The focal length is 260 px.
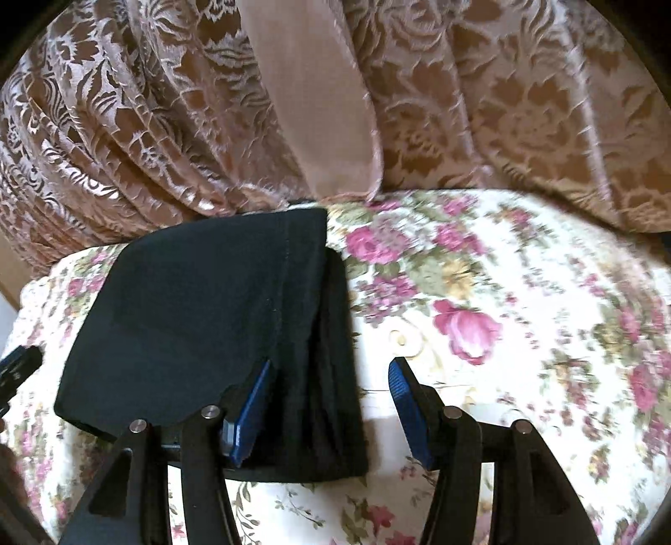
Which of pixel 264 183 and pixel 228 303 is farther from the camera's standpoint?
pixel 264 183

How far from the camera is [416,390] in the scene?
0.088 m

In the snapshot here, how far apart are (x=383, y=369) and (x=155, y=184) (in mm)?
439

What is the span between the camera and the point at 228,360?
0.156 m

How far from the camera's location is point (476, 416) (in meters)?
0.156

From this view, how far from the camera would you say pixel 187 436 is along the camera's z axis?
60 millimetres

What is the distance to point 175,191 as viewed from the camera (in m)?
0.352

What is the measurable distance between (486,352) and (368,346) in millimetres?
104

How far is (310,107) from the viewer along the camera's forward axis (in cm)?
23.7

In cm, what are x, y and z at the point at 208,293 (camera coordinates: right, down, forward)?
(-9.6, 0.1, 18.7)

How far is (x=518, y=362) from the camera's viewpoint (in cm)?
17.5

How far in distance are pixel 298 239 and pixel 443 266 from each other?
15.1 centimetres

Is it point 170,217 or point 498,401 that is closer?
point 498,401

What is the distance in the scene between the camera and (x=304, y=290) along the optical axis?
170mm

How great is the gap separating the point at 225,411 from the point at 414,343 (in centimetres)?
16.6

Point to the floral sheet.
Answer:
(503, 315)

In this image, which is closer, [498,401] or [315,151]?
[498,401]

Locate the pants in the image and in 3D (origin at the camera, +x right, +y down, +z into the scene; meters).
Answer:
[201,315], at (-0.098, 0.017, 0.179)

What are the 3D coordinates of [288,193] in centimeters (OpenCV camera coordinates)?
(-6.3, -15.0, 37.1)
